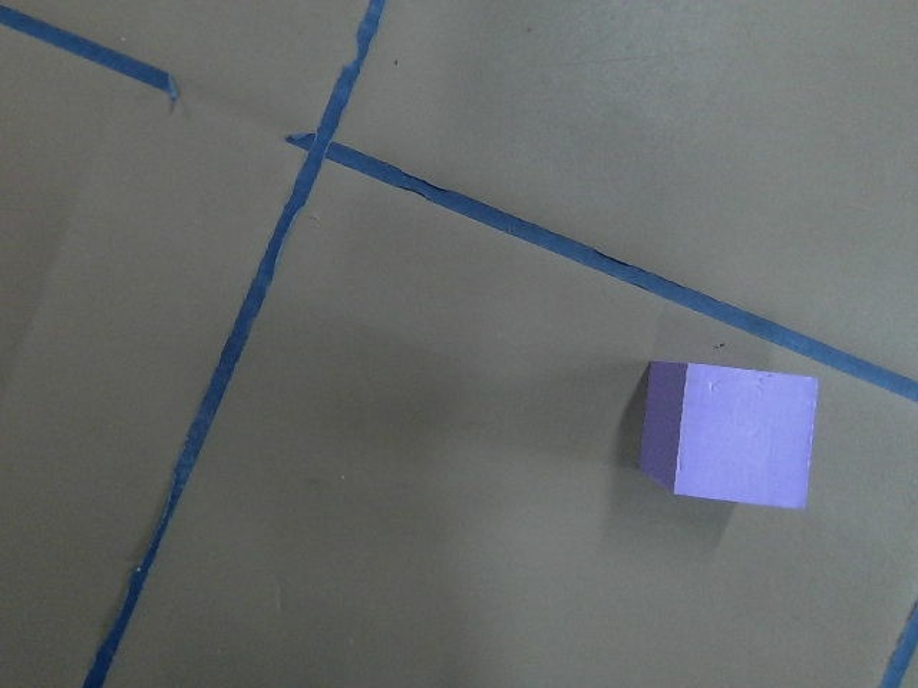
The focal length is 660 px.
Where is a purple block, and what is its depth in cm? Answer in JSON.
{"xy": [727, 430], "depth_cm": 29.7}
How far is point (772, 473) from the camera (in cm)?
29.6
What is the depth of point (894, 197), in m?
0.35
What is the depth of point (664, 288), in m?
0.36
